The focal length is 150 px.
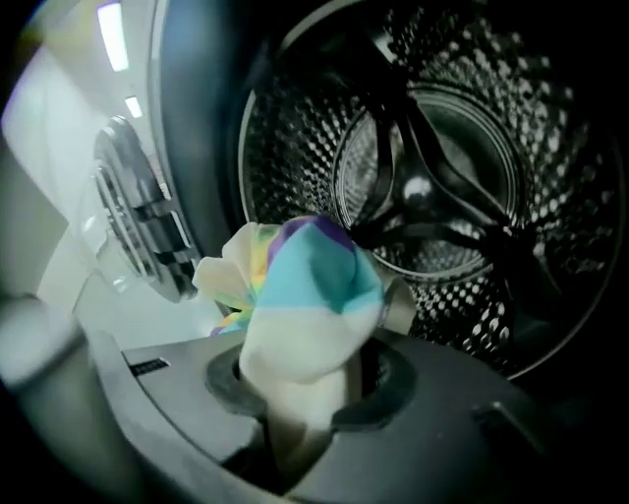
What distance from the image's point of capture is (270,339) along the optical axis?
0.061 metres

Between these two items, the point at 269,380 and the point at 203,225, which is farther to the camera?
the point at 203,225

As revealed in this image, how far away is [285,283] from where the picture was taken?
6.9 centimetres

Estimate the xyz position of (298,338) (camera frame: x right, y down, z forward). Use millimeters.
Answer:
(-8, 40, 61)

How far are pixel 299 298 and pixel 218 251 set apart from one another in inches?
7.15

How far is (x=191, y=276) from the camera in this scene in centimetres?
22.3

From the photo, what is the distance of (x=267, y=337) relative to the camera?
6.1cm

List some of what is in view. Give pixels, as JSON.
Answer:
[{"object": "drum", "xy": [441, 176]}]

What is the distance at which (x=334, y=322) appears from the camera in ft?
0.209

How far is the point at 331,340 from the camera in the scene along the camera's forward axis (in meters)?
0.061

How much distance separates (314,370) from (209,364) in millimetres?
47

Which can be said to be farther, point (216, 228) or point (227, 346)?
point (216, 228)

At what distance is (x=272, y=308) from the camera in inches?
2.64

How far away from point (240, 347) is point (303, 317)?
3.9 centimetres

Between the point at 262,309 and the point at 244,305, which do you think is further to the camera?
the point at 244,305

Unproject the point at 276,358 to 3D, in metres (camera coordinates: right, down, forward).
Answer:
(-0.018, 0.050, 0.058)

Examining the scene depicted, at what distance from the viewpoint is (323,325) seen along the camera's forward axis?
0.063 m

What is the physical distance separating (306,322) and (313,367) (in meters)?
0.022
